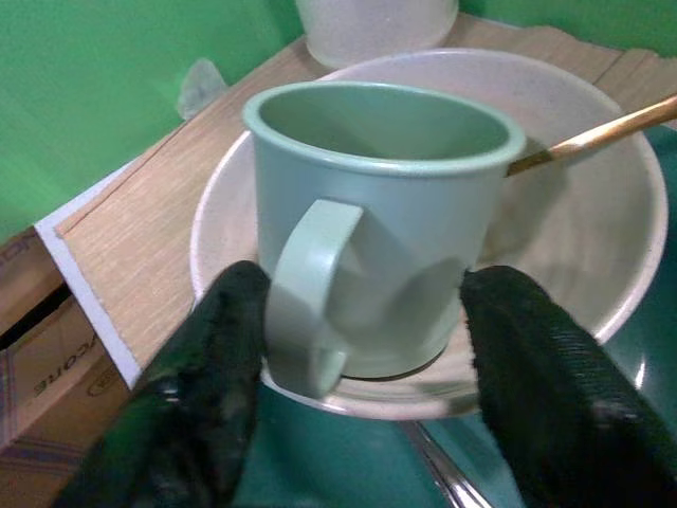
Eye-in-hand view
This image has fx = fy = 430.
Operator: Depth reading at the white bowl near <593, 242> (centimeters)? A rough figure will do. Spell it out.
Robot: fourteen centimetres
Operator: If I'm looking through this camera, how far away is the pale green mug near <381, 213> (centimeters)? A rough figure will do. Spell it out.
Robot: ten centimetres
Operator: Seen from the camera, which is farther off, the surface at <107, 77> or the wooden-handled utensil near <593, 134>?
Robot: the surface at <107, 77>
Operator: Please report the distance between the lens and the surface at <177, 197>. Use centimeters. A rough figure will do. Spell it out.
Robot: twenty-eight centimetres
Operator: Depth estimate for the surface at <101, 267>, please. Use centimeters. A rough figure will do. Spell it out.
Robot: twenty-six centimetres
